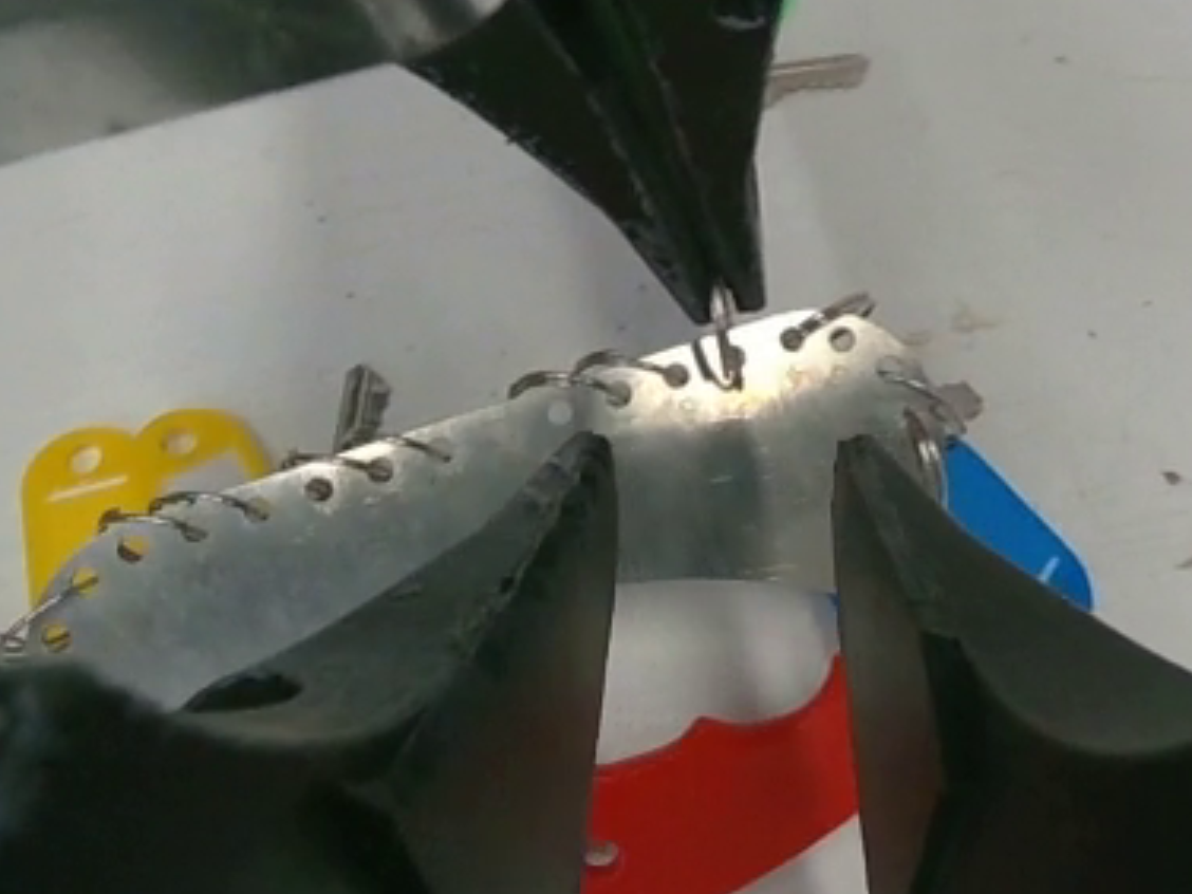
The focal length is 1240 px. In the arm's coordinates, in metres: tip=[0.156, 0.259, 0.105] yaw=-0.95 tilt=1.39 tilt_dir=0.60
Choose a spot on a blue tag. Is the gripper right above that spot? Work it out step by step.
Blue tag: pixel (990, 505)
Where the gripper would land: (662, 647)
Gap right in the image: about 0.057 m
Gap up in the image: about 0.022 m
Image right, in the arm's axes = (cos(yaw), sin(yaw)) = (cos(-0.95), sin(-0.95)) = (0.582, -0.813)
Image up, in the arm's axes = (-sin(yaw), cos(yaw)) = (0.813, 0.582)
Move = gap right * image right + gap up * image up = 0.057 * (0.582, -0.813) + 0.022 * (0.813, 0.582) = (0.051, -0.034) m
New position = tip + move = (0.156, 0.259) + (0.051, -0.034) = (0.207, 0.225) m
Distance to move = sqrt(0.051^2 + (-0.034)^2) = 0.061 m
Lined up (within 0.02 m)? 0.061 >= 0.02, so no
